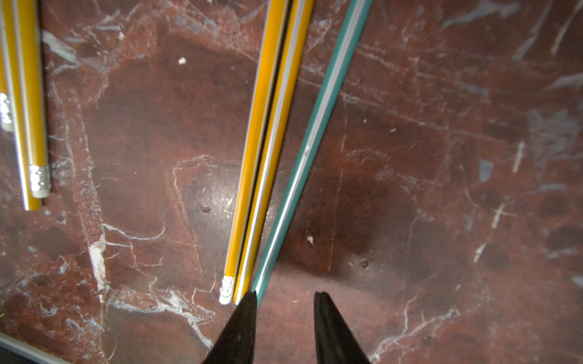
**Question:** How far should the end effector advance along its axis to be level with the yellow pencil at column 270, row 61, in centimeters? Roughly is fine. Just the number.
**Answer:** 3

